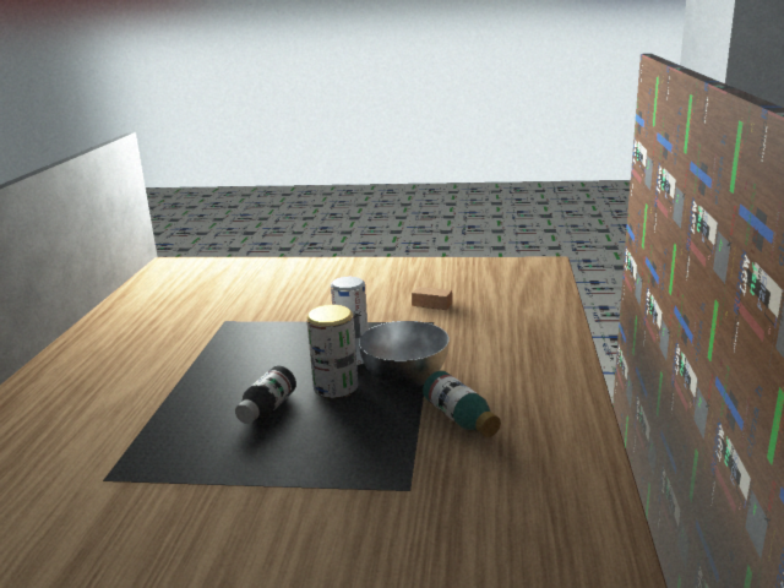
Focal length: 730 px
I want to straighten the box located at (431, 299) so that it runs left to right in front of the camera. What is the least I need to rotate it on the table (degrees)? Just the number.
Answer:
22
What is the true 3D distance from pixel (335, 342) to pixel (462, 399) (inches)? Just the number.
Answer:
8
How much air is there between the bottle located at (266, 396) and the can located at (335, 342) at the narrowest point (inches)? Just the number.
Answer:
1
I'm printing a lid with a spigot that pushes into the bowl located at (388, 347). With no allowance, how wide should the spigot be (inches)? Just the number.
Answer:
5
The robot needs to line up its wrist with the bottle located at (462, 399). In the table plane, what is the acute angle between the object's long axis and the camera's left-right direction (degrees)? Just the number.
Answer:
60
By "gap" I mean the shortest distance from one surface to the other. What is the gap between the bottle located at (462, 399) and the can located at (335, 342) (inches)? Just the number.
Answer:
4
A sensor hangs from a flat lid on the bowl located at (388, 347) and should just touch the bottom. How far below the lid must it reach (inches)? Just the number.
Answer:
2
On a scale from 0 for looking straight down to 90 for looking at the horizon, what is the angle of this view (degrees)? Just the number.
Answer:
68
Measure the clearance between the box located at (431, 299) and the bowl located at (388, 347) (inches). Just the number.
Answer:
8
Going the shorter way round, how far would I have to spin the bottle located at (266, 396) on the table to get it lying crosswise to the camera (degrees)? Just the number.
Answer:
67
